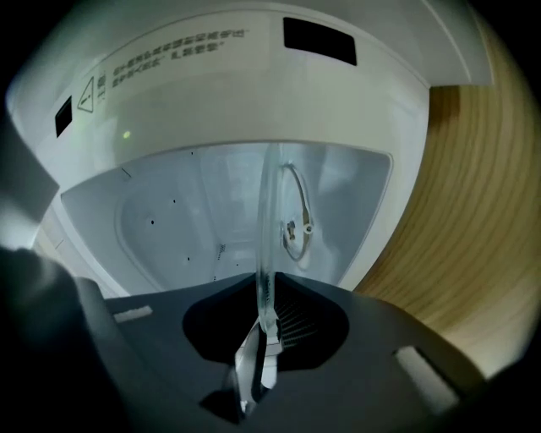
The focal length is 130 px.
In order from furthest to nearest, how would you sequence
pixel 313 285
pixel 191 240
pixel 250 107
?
pixel 191 240, pixel 313 285, pixel 250 107

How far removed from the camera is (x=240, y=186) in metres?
0.305

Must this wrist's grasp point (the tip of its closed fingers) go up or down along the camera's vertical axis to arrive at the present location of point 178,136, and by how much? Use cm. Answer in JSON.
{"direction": "up", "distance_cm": 7.4}

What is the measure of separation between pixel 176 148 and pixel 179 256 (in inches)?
9.80

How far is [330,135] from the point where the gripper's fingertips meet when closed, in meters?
0.109

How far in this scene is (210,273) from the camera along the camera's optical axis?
309 mm

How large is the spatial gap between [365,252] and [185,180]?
0.997 feet

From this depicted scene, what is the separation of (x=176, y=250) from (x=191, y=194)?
0.405ft

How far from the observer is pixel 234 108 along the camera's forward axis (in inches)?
1.02

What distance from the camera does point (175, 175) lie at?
0.202 meters

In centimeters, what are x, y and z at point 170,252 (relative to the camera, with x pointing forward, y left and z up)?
(18.2, 17.2, -6.6)

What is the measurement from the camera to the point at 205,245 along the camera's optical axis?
12.36 inches

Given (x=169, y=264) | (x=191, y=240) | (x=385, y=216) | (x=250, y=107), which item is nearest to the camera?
(x=250, y=107)

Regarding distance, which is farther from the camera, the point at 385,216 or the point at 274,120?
the point at 385,216

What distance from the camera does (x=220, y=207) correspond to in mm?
329

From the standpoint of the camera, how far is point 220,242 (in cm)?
38.5

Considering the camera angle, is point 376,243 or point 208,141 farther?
point 376,243

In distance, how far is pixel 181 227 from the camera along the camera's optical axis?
0.221 metres

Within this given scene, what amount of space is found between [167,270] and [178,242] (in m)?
0.057

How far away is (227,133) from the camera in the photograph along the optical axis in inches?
1.14

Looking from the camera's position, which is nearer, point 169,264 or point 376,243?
point 376,243

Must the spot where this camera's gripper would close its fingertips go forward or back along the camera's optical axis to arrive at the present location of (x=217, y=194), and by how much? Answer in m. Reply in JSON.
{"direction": "forward", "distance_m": 0.202}

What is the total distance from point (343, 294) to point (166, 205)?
25.8cm

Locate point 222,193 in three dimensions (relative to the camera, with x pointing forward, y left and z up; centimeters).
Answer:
(30.8, 12.1, 5.3)

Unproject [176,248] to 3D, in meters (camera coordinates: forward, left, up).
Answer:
(0.198, 0.172, -0.062)

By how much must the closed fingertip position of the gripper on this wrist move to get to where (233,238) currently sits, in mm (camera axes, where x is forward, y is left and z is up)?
(284, 110, -25)

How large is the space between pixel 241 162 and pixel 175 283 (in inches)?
10.91
